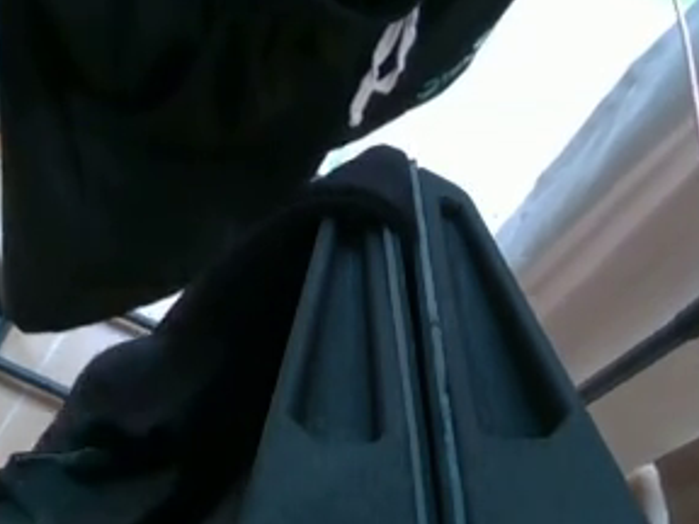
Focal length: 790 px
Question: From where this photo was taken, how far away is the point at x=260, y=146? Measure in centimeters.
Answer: 58.3 cm

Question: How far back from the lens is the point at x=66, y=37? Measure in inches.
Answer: 17.7 in

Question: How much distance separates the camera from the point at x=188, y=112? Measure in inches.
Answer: 20.6 in

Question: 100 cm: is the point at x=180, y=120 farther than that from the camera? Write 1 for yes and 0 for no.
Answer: 0

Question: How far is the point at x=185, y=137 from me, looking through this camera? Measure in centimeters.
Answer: 54.2 cm

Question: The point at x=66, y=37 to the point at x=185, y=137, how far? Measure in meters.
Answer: 0.114 m

